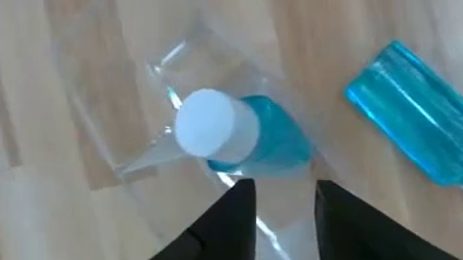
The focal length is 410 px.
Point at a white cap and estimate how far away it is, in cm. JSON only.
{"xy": [216, 119], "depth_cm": 12.9}
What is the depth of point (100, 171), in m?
0.247
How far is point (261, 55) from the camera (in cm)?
22.1
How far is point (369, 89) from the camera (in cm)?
19.5
